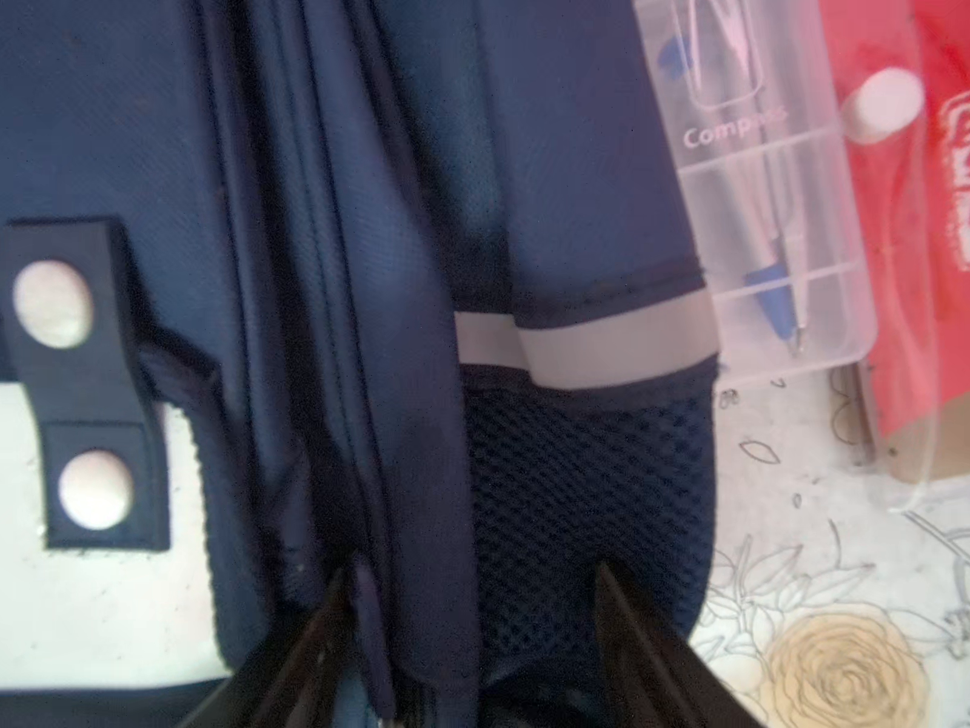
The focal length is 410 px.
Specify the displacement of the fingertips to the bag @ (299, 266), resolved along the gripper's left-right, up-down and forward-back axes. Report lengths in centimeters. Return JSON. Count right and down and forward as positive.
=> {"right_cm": -3.2, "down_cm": -6.6, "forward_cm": 1.6}
